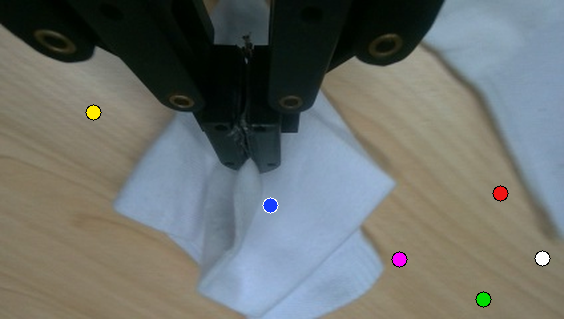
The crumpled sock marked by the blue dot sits 11.6 centimetres from the camera.
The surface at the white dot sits 14.4 centimetres from the camera.
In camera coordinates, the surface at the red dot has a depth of 13.1 centimetres.
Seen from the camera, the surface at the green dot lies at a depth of 15.2 centimetres.
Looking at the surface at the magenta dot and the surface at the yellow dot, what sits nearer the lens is the surface at the yellow dot.
